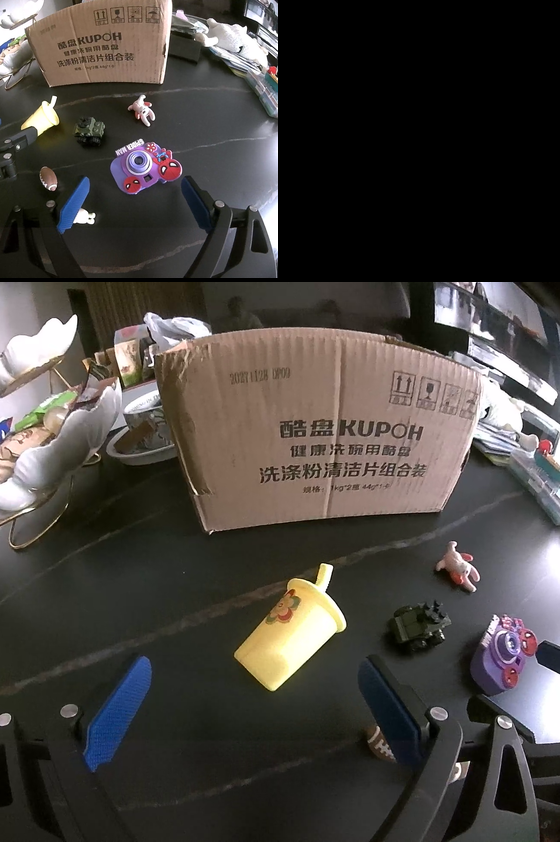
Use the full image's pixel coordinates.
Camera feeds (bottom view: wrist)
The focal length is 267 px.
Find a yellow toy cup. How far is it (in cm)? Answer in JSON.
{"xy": [291, 633], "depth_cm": 13.3}
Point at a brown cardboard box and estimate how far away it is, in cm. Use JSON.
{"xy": [321, 441], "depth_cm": 15.2}
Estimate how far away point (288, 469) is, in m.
0.171
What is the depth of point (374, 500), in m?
0.199
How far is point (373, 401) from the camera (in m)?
0.124
